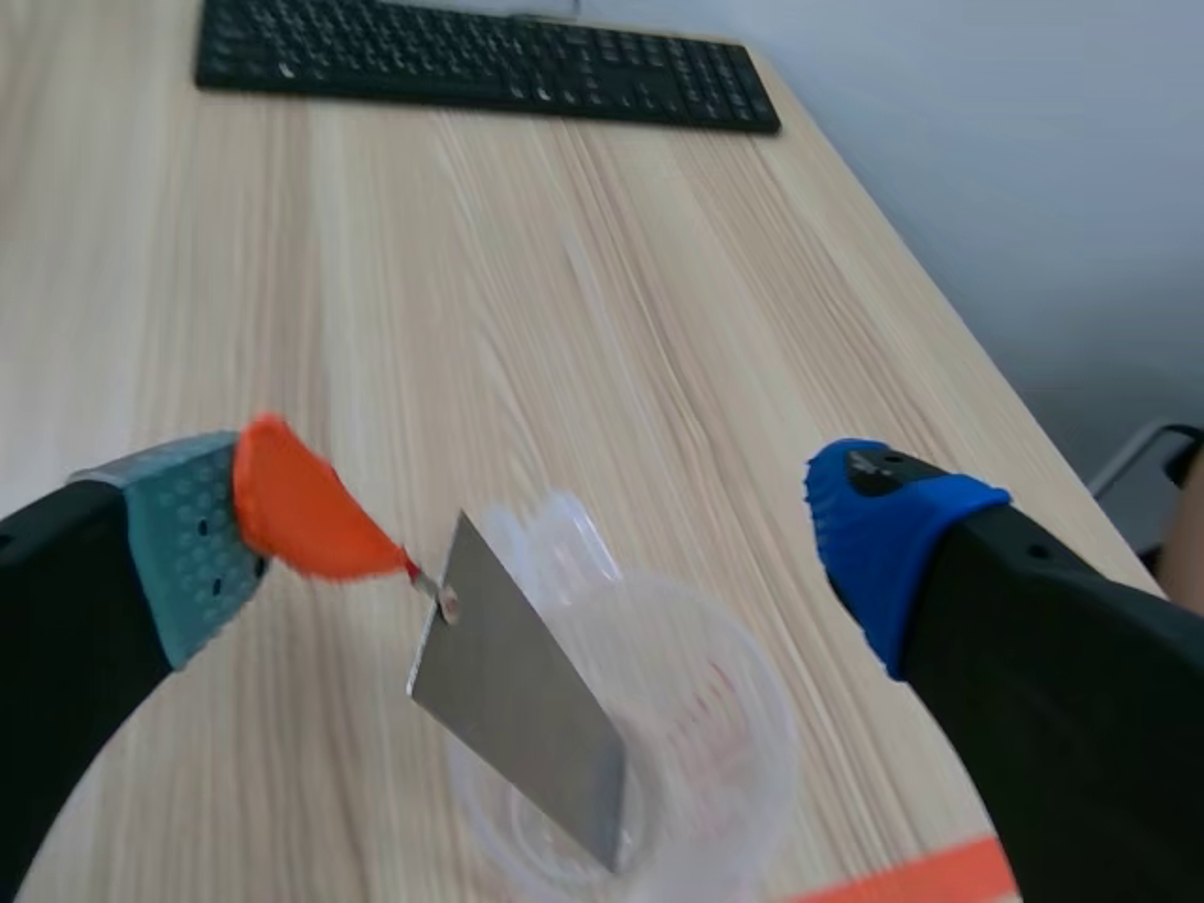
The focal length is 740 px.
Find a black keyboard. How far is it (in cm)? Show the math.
Position in the image: (480, 57)
Opposite edges: (198, 37), (761, 83)
Span in pixels = √((761 − 198)² + (83 − 37)²) = 565 px
Physical span ≈ 40.7 cm
Depth = focal length × physical span ÷ span in pixels = 740 × 40.7 ÷ 565 = 53.3 cm
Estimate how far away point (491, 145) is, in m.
0.487
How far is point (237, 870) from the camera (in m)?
0.227
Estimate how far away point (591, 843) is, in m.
0.225
